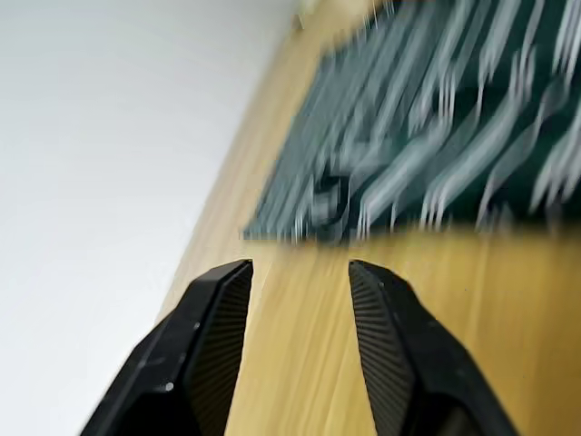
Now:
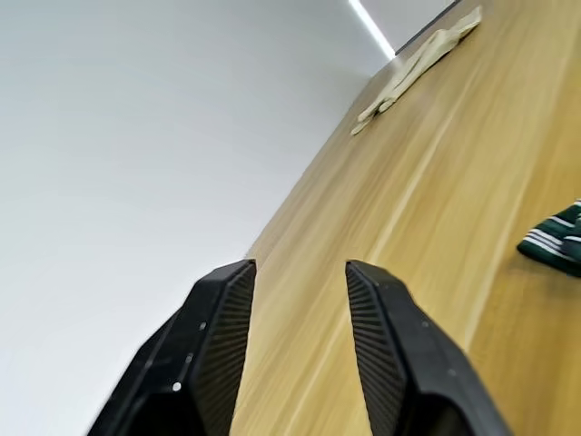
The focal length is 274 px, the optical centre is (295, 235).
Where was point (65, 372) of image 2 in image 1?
[82, 268]
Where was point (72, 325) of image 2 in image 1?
[73, 233]
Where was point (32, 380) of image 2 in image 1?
[57, 277]
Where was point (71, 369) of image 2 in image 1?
[85, 264]
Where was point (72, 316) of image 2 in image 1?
[70, 226]
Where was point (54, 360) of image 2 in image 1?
[68, 260]
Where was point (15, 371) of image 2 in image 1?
[41, 272]
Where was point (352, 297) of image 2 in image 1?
on the gripper
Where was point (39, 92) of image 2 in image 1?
out of view
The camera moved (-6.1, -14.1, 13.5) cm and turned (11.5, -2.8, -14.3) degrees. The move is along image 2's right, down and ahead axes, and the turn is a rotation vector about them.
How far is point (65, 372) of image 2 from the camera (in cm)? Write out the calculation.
Match in image 1: (82, 268)
Lens distortion: small
With the camera's turn undone = (82, 268) rotated by (-11.5, 2.8, 14.3) degrees = (89, 270)
Disparity in y = 270 - 372 = -102 px
Pixels from centre = 270 - 235 = 35 px
Depth = (focal length · move down - pixels from centre · move ahead) / disparity = (274 · (-14.1) - 35 · 13.5) / (-102) = (-3863.4 - 472.5) / (-102) = -4335.9 / (-102) = 42.5 cm
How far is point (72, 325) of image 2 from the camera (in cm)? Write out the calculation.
Match in image 1: (73, 233)
Lens distortion: small
With the camera's turn undone = (73, 233) rotated by (-11.5, 2.8, 14.3) degrees = (95, 235)
Disparity in y = 235 - 325 = -90 px
Pixels from centre = 235 - 235 = 0 px
Depth = (focal length · move down - pixels from centre · move ahead) / disparity = (274 · (-14.1) - 0 · 13.5) / (-90) = (-3863.4 - 0) / (-90) = -3863.4 / (-90) = 42.9 cm
